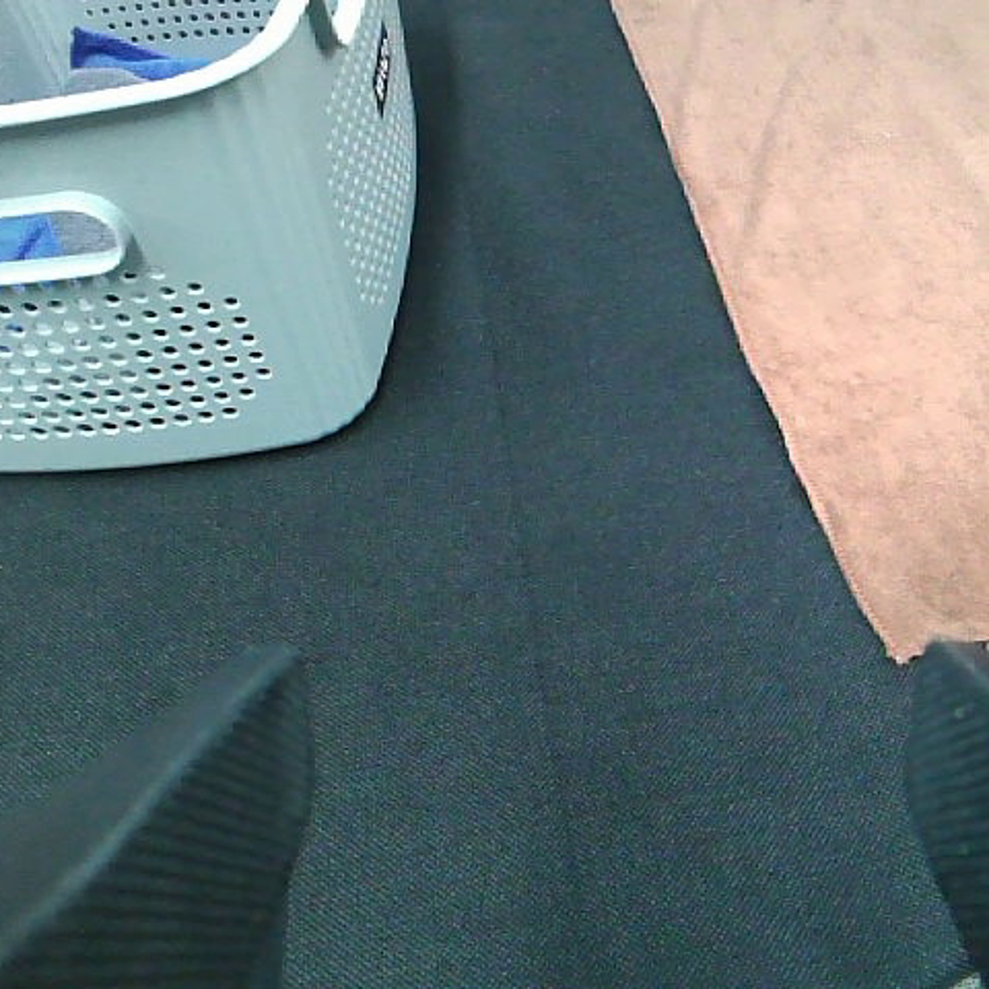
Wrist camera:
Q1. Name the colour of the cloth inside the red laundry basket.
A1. The basket is actually grey, not red, and the cloth visible inside it is blue and grey.

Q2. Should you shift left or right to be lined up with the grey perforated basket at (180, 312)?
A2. Left

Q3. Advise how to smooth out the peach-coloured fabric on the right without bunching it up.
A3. Pinch it gently by an edge or corner and pull it slowly outward so it stays flat against the dark surface.

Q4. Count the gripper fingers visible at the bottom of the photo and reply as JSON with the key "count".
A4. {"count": 2}

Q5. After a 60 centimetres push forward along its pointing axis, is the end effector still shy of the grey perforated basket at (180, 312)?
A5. No

